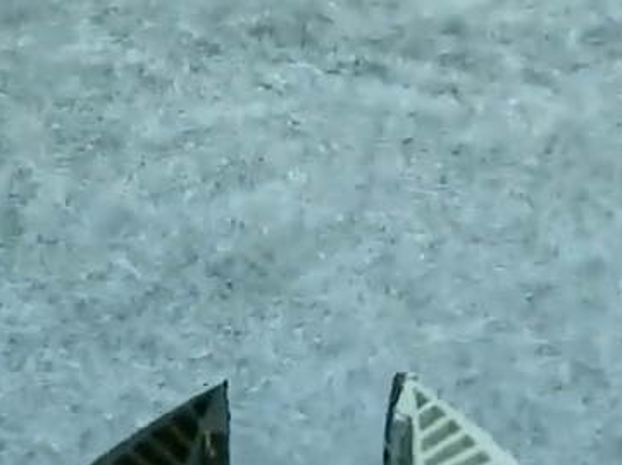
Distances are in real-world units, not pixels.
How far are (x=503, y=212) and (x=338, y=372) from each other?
45 mm

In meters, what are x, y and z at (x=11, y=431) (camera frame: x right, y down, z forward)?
(-0.062, 0.041, 0.155)

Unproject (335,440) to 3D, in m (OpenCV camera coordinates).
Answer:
(0.005, 0.041, 0.152)

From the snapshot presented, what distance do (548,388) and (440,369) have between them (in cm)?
2.1

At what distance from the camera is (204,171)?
0.16 meters

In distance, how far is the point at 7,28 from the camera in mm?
165

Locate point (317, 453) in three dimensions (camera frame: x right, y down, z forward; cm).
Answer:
(0.1, 4.4, 15.1)

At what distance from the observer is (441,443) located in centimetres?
11.1

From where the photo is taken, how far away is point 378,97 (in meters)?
0.16

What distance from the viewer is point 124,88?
0.16 meters

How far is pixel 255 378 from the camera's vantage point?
6.06 inches

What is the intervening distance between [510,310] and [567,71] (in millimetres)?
48

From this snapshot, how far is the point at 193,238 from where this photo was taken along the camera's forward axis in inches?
6.21

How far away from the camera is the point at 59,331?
15.7 centimetres

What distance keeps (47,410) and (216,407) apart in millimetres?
51

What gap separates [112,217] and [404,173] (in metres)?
0.06

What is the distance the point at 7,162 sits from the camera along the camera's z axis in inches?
6.37

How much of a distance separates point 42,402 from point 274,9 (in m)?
0.09
